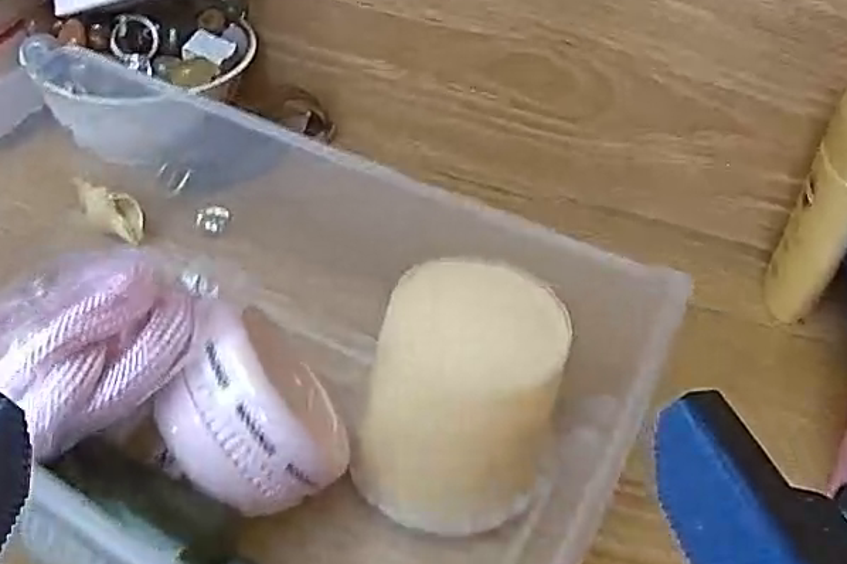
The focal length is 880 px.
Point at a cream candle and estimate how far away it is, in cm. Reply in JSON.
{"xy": [459, 394], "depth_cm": 22.5}
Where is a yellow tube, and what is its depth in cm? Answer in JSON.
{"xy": [827, 210], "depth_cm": 31.7}
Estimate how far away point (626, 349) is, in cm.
26.7
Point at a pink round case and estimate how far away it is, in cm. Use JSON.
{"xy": [254, 408], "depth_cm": 22.0}
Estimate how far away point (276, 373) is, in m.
0.232
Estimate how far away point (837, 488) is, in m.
0.262
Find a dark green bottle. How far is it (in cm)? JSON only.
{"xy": [197, 529], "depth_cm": 21.4}
